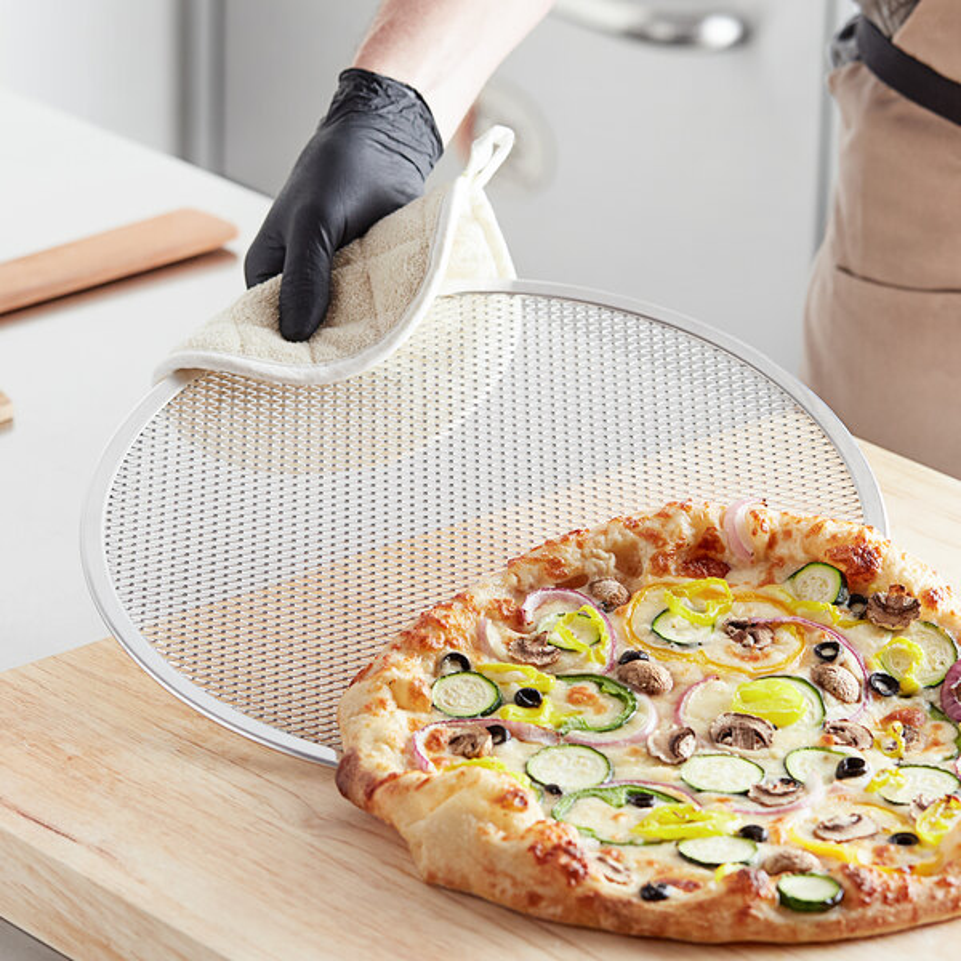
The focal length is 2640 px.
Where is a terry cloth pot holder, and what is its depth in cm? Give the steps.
Location: (367, 287)
Edges: (156, 377), (511, 143)
Apparent size = √((511 - 156)² + (377 - 143)²) = 425 px
Actual size ≈ 20.4 cm
Depth = focal length · actual size / apparent size = 2640 · 20.4 / 425 = 126.7 cm
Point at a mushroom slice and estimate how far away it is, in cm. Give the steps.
Location: (742, 732)
Edges: (710, 727), (772, 735)
Apparent size = √((772 - 710)² + (735 - 727)²) = 63 px
Actual size ≈ 2.5 cm
Depth = focal length · actual size / apparent size = 2640 · 2.5 / 63 = 104.8 cm
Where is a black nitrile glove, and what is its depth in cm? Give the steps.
Location: (343, 189)
Edges: (282, 333), (404, 84)
Apparent size = √((404 - 282)² + (333 - 84)²) = 277 px
Actual size ≈ 13.9 cm
Depth = focal length · actual size / apparent size = 2640 · 13.9 / 277 = 132.5 cm
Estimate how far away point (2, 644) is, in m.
1.190
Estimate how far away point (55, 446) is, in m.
1.326
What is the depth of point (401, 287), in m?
1.259
